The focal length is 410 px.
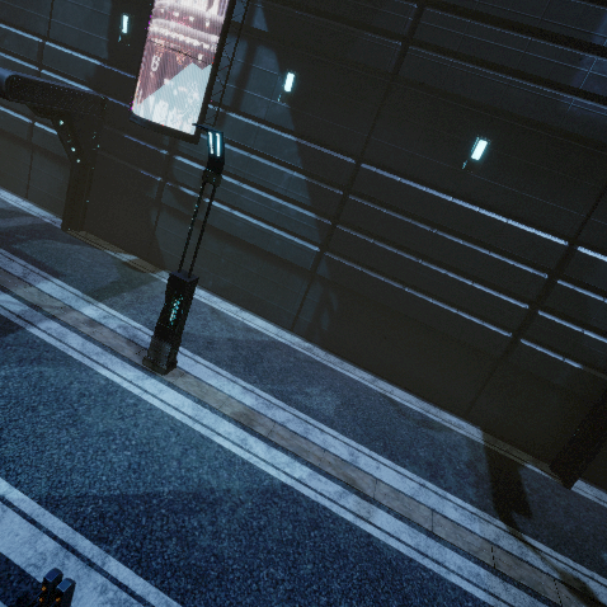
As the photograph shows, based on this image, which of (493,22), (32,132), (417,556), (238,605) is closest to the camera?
(238,605)

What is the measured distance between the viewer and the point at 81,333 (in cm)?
983

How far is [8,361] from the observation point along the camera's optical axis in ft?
26.8

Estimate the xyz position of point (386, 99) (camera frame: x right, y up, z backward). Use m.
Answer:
(2.29, 5.68, -10.98)

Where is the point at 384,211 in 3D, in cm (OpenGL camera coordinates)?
(231, 269, -1166)

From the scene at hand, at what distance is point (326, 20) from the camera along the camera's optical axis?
1066cm

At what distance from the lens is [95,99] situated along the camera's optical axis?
12760 mm

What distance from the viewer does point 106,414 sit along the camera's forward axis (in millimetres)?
7959

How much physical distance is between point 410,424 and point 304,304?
15.8 feet

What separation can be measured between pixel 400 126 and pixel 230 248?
655cm

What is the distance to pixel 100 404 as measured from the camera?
812 cm

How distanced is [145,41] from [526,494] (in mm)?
16552

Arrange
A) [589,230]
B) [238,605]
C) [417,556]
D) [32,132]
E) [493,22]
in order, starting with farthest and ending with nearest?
[32,132], [589,230], [493,22], [417,556], [238,605]

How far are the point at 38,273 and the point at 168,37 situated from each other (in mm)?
8332

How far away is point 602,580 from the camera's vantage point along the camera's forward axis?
29.9ft

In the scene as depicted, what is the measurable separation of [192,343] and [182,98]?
7.84m

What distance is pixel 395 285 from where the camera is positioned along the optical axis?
12196mm

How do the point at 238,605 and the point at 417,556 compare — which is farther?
the point at 417,556

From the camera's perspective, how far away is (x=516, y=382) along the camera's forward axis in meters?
12.2

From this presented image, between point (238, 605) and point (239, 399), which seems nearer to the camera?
point (238, 605)

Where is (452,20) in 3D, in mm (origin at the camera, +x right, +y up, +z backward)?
(3733, 7110, -9850)

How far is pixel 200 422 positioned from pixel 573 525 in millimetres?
9234

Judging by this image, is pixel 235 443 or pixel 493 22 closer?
pixel 235 443
